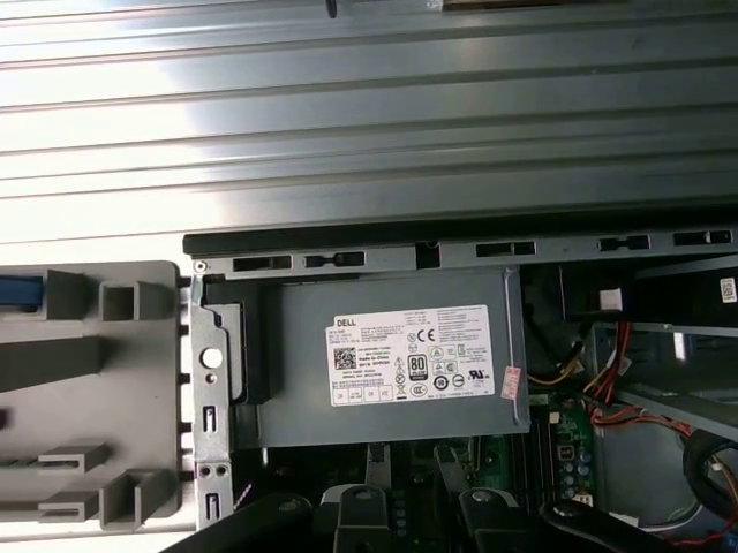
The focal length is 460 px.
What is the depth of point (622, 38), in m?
0.383
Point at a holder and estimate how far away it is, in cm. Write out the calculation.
Location: (92, 392)
Edge pixels: (92, 263), (92, 517)
Span in pixels = 517 − 263 = 254 px
Real span ≈ 19.9 cm
Depth = focal length × real span / span in pixels = 460 × 19.9 / 254 = 36.0 cm
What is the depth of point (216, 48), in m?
0.387
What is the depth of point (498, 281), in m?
0.217
